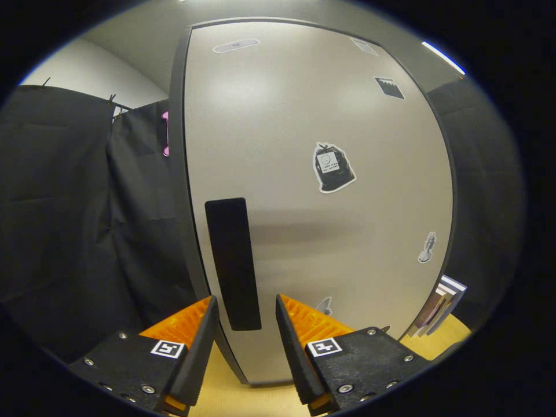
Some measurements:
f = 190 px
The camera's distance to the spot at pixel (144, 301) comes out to 76.1 cm.
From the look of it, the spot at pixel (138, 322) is 68.2 cm from the camera.
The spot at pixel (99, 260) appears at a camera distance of 62.0 cm.
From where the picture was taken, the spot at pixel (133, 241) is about 78.7 cm away.
